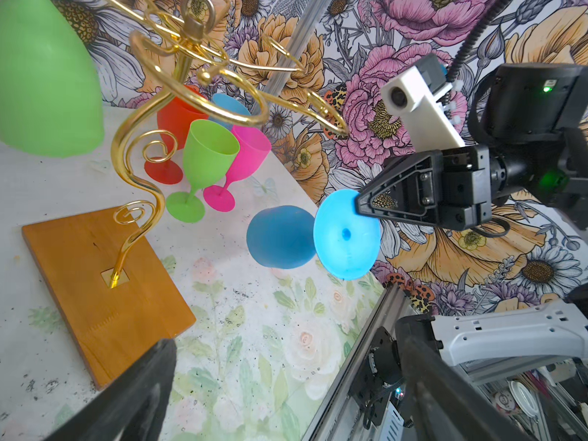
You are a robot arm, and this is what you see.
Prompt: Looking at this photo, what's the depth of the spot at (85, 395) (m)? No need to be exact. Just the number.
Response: 0.27

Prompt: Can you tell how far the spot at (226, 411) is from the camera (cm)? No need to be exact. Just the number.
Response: 33

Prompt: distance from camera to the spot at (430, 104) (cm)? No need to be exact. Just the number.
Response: 22

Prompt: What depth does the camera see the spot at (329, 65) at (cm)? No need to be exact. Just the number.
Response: 76

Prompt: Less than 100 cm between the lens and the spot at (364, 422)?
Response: Yes.

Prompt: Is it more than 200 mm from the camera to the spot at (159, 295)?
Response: Yes.

